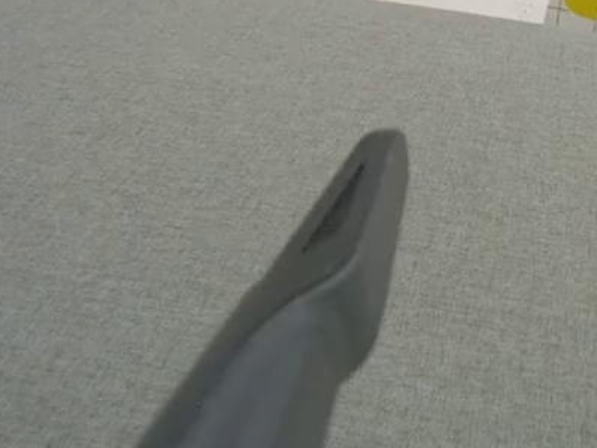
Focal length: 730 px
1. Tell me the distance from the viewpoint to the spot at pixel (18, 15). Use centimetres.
about 43.1 cm
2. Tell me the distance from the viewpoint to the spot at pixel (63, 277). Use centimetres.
about 27.9 cm
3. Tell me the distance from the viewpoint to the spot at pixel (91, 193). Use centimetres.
about 31.0 cm
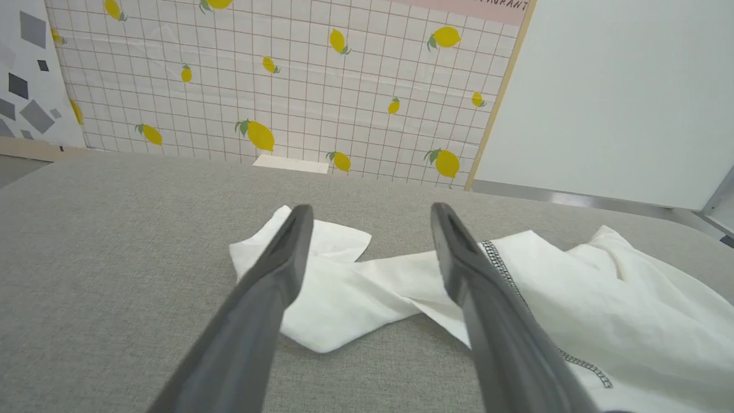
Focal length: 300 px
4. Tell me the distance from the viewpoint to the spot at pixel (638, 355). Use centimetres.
about 22.2 cm
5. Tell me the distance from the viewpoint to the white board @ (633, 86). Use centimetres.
about 101.4 cm
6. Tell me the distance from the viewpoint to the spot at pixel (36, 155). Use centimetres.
about 96.2 cm
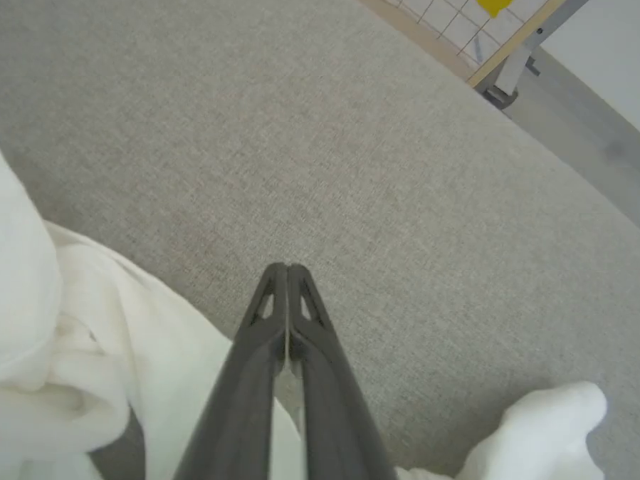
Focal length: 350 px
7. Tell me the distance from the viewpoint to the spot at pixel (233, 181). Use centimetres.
about 15.1 cm
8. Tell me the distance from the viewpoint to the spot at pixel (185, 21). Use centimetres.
about 16.9 cm
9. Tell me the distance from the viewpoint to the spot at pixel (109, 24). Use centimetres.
about 15.2 cm
